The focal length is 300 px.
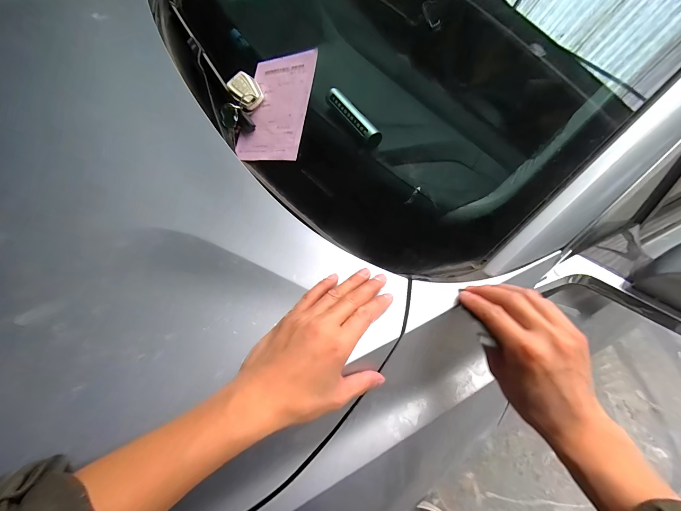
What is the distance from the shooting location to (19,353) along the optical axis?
12.18 inches

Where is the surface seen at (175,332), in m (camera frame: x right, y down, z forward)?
(-0.174, 0.081, 0.322)

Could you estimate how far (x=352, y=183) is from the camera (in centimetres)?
43.6

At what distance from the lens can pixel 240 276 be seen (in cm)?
35.7

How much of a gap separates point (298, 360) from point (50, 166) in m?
0.817

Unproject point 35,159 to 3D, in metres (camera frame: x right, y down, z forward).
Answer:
(-0.663, -0.210, 0.663)

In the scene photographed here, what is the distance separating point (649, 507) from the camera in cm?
20.3

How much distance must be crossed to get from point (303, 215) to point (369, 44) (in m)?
0.410

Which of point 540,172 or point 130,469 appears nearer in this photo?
point 130,469

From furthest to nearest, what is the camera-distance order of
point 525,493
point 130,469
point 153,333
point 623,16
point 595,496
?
point 623,16 > point 525,493 > point 153,333 > point 595,496 > point 130,469

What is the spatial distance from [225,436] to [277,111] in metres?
0.463

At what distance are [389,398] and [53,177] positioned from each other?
2.894ft

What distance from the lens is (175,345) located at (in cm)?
31.4

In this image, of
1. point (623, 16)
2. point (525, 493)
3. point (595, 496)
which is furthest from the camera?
point (623, 16)

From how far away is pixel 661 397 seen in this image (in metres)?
1.325

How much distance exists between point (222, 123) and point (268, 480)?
1.671ft

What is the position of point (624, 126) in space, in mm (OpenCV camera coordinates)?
(296, -135, 316)

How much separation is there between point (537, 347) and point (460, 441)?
3.918ft

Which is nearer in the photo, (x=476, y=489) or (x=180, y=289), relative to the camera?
(x=180, y=289)

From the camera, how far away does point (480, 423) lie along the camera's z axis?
1194 mm

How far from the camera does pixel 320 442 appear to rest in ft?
1.083

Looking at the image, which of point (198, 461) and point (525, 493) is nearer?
point (198, 461)

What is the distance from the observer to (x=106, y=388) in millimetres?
285
